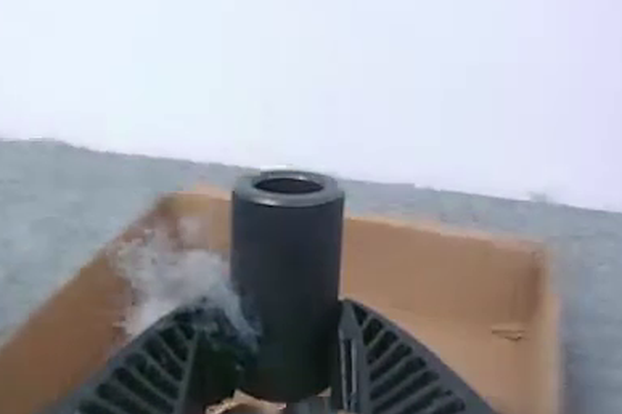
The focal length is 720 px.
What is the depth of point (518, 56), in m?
0.363
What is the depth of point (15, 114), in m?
0.465
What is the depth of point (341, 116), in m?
0.404
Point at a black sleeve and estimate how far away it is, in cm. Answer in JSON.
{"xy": [288, 270], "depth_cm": 11.2}
